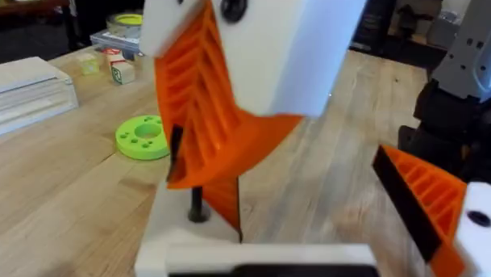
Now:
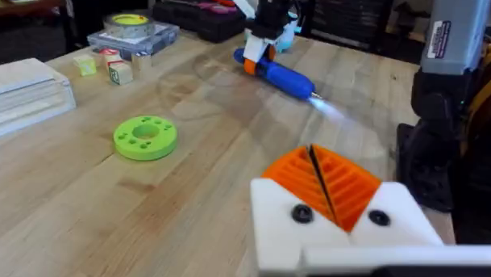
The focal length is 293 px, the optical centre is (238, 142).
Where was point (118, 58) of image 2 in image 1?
[121, 58]
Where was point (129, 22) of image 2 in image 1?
[132, 21]
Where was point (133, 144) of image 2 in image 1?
[135, 144]
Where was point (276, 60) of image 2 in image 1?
hidden
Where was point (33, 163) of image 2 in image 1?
[35, 161]
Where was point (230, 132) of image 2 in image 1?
hidden
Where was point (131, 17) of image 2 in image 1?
[135, 17]
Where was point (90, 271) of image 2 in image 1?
[91, 270]
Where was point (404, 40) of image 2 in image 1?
[406, 43]
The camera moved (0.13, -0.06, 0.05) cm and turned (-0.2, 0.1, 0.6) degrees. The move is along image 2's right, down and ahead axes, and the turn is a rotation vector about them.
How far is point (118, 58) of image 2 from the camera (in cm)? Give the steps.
Same point in image 1: (121, 58)
Lens distortion: small
With the camera's turn undone = (121, 58) rotated by (0.2, -0.1, -0.6) degrees = (119, 58)
Parallax in x = 119 - 118 = 1 px, too small to triangulate
Depth by eye ~ 58.6 cm
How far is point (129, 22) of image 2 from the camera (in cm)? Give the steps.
Same point in image 1: (132, 21)
Lens distortion: small
With the camera's turn undone = (132, 21) rotated by (0.2, -0.1, -0.6) degrees = (130, 21)
Parallax in x = 130 - 129 = 1 px, too small to triangulate
Depth by eye ~ 67.3 cm
